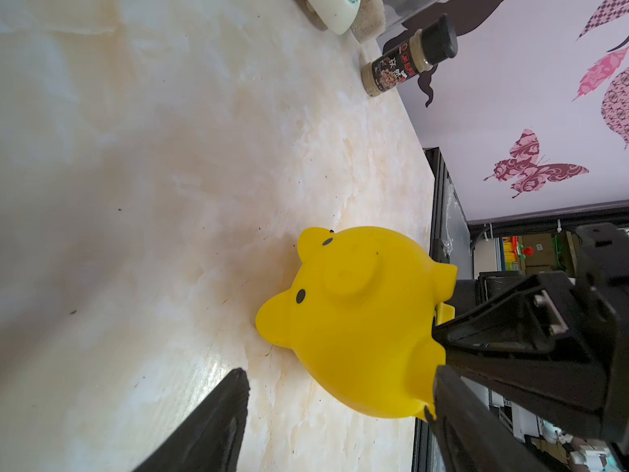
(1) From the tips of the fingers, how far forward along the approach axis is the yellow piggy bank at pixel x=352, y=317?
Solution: 44 millimeters
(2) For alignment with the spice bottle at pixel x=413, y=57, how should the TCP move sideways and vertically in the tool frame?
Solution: right 87 millimeters; up 114 millimeters
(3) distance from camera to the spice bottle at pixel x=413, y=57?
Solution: 305 millimeters
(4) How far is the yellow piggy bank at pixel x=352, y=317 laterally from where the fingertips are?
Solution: right 8 millimeters
